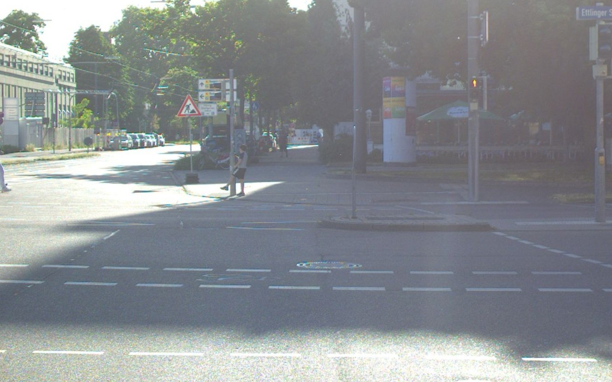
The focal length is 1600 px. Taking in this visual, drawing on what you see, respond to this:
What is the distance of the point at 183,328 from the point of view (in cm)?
1308

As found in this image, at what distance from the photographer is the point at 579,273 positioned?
18.2 m

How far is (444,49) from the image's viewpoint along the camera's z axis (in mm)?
45429

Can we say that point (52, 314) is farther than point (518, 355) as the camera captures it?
Yes

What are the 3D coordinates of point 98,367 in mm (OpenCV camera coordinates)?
(-1396, 1183, 10875)

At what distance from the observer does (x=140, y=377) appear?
34.2 ft

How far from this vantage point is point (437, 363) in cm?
1129

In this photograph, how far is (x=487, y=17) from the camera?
132 ft

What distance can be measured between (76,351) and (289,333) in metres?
1.96

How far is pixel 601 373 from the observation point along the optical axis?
10.9 metres

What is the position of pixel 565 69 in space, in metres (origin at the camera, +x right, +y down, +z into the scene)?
(7.70, -3.57, 47.35)

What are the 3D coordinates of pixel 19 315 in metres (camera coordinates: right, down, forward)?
(-2.44, 1.06, 13.75)

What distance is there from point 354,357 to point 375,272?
675 cm

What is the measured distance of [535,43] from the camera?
44535 mm

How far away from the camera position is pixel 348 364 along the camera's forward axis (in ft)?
36.7

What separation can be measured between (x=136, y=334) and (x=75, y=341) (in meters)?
0.66

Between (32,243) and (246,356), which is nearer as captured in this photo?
(246,356)

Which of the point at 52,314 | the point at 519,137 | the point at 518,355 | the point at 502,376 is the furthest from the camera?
the point at 519,137

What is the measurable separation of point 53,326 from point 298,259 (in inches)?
278

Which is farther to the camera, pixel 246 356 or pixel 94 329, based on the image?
pixel 94 329

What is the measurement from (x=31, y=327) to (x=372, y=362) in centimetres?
313

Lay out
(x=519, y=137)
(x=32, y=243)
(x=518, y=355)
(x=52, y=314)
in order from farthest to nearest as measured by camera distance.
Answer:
(x=519, y=137)
(x=32, y=243)
(x=52, y=314)
(x=518, y=355)

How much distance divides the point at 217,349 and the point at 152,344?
54cm
